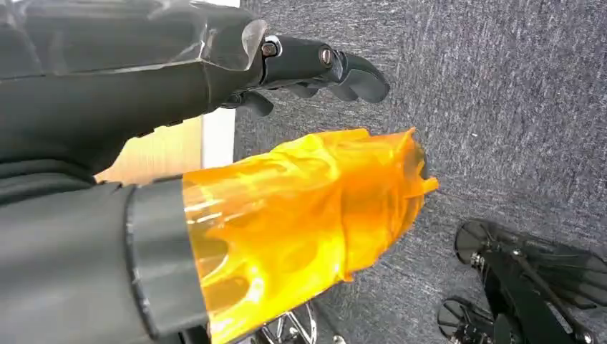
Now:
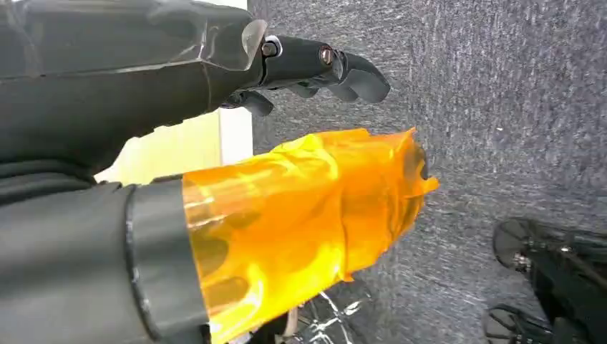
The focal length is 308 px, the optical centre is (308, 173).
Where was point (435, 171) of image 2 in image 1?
hidden
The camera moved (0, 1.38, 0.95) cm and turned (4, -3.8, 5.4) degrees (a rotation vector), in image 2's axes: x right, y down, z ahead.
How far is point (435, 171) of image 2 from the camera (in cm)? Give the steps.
Same point in image 1: hidden, so can't triangulate
Depth ≈ 57.4 cm
